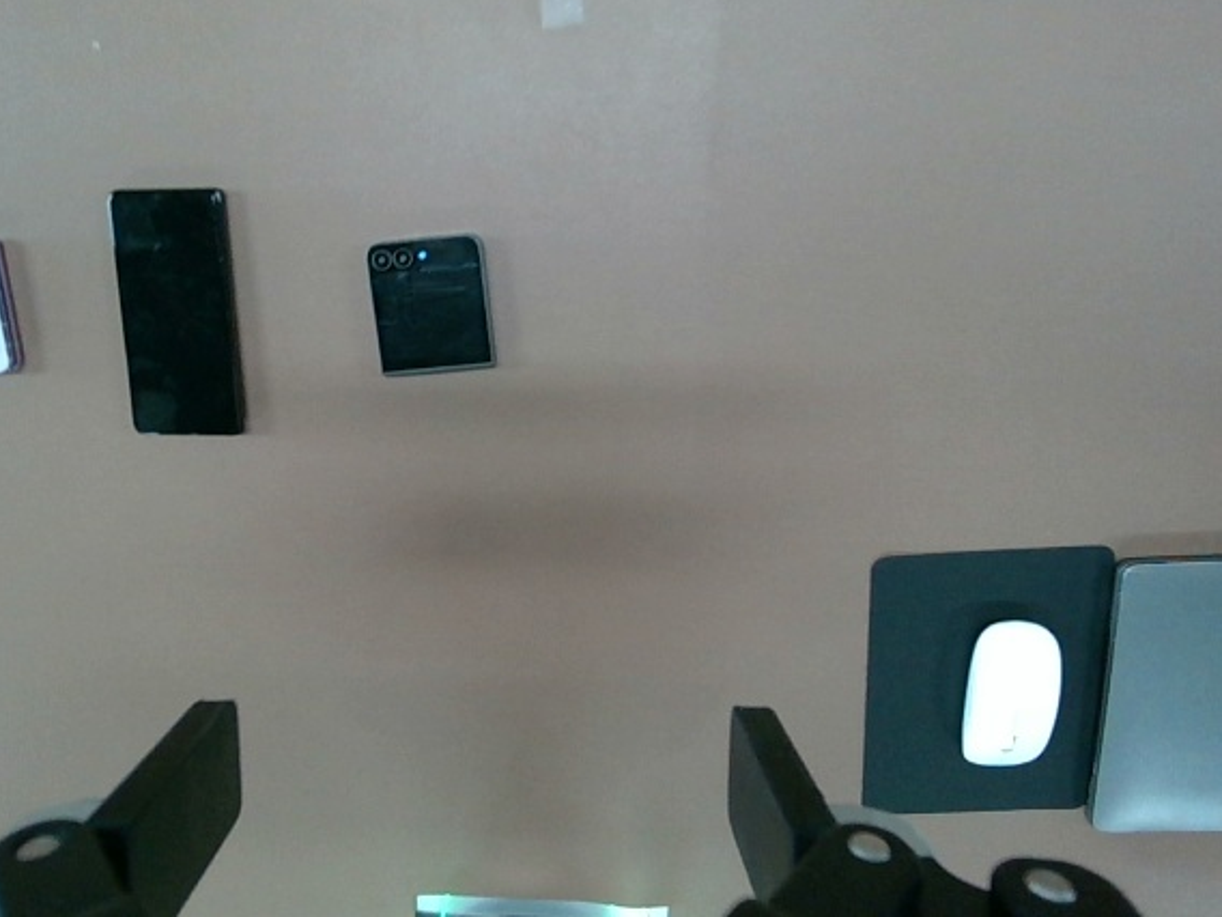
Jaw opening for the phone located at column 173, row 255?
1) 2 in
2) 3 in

2

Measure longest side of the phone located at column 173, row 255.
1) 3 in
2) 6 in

2

